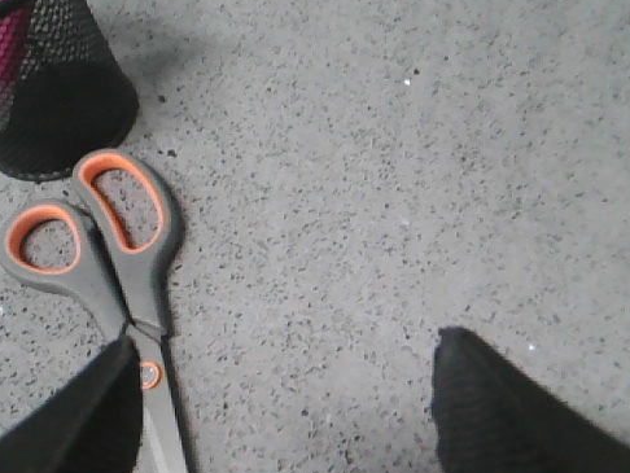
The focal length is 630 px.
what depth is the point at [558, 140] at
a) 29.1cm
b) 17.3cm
a

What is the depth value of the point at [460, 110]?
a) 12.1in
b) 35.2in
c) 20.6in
a

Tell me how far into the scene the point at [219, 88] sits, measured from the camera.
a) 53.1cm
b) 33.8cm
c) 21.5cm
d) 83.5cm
b

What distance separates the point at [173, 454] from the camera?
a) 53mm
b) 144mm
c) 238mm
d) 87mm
c

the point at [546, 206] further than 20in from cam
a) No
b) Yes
a

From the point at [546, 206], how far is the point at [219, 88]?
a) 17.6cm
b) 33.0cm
a

